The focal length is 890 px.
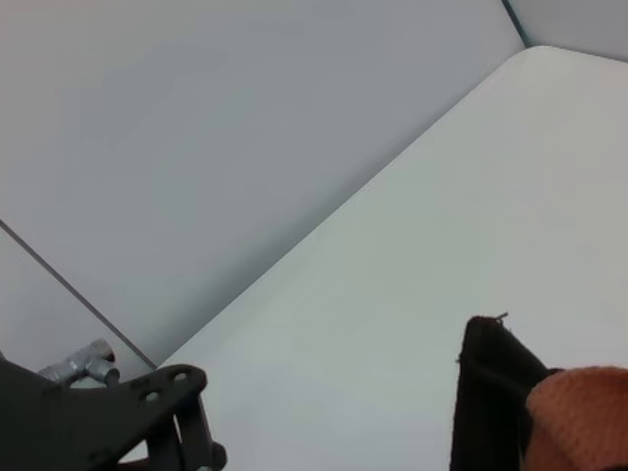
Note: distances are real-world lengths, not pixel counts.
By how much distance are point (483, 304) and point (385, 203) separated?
16.9cm

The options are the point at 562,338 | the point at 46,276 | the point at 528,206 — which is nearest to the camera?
the point at 562,338

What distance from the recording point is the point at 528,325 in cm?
51.0

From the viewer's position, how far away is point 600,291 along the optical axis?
49.9 cm

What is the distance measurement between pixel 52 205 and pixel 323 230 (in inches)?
8.16

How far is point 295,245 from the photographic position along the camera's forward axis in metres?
0.751

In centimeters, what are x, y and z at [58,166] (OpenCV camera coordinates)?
(-18.7, -5.0, 65.6)

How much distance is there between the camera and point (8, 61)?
618mm

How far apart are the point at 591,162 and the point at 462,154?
11.7 centimetres

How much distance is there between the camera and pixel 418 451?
48.6 centimetres

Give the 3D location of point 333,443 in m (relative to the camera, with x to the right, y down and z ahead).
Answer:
(0.012, 0.123, 0.526)

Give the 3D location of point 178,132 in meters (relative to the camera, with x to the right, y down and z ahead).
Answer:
(-0.103, -0.078, 0.683)

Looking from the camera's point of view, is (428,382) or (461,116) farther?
(461,116)

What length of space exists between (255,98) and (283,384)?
9.11 inches

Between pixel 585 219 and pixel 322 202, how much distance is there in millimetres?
258

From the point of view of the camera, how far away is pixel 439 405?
19.76 inches

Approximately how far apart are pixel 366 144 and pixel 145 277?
212 mm

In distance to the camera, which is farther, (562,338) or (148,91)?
(148,91)

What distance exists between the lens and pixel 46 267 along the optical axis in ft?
2.228

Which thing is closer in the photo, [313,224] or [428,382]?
[428,382]

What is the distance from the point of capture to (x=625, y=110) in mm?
607

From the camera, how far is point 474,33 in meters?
0.749

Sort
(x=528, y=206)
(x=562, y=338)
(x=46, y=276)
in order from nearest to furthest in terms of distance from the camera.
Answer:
1. (x=562, y=338)
2. (x=528, y=206)
3. (x=46, y=276)
